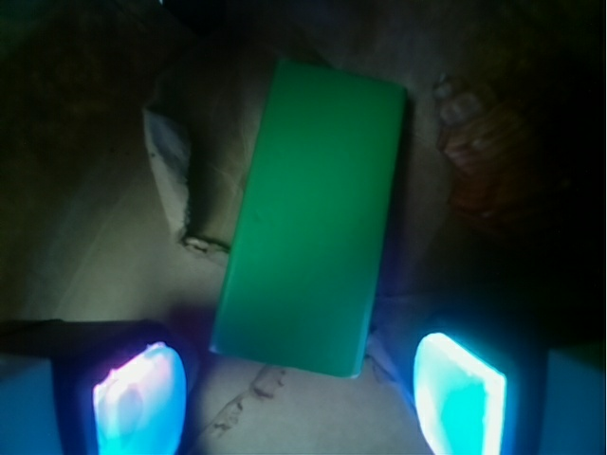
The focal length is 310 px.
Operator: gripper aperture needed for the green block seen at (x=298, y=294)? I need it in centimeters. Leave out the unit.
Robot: 2.8
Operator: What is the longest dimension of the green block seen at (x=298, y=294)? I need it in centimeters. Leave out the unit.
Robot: 6.0
